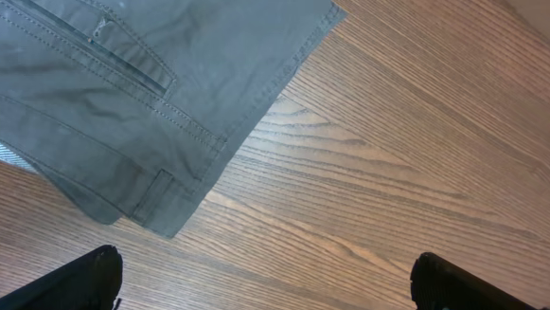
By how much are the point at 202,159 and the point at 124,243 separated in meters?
0.131

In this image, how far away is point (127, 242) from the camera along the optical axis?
30.1 centimetres

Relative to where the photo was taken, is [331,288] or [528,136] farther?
[528,136]

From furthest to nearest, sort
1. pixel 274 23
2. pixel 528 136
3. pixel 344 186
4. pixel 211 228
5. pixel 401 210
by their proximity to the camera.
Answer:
pixel 528 136 > pixel 401 210 > pixel 344 186 > pixel 211 228 > pixel 274 23

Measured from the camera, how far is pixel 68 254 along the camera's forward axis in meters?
0.286

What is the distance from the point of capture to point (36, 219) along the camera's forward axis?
0.274 metres

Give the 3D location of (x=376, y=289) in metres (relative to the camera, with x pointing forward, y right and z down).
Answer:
(0.406, 0.133, 0.177)

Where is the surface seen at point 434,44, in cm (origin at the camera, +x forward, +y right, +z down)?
(38.6, 19.9, -13.9)

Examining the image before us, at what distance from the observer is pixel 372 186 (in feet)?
1.259

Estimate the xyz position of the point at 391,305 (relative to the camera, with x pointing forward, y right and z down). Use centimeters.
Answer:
(41.8, 15.8, 20.4)

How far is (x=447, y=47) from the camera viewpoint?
0.393 m

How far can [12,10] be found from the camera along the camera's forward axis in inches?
7.74

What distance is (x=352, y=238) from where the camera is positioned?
1.261ft

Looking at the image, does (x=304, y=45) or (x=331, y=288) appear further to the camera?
(x=331, y=288)

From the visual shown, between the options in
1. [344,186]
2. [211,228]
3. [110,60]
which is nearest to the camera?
[110,60]

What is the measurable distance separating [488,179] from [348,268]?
9.73 inches

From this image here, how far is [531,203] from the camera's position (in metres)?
0.479

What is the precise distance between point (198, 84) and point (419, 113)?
28.8 cm

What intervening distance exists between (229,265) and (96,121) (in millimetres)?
203

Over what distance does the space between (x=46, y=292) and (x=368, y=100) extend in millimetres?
355

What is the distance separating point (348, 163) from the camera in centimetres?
36.9

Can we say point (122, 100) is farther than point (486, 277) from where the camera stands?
No

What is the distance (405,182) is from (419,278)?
33.1cm
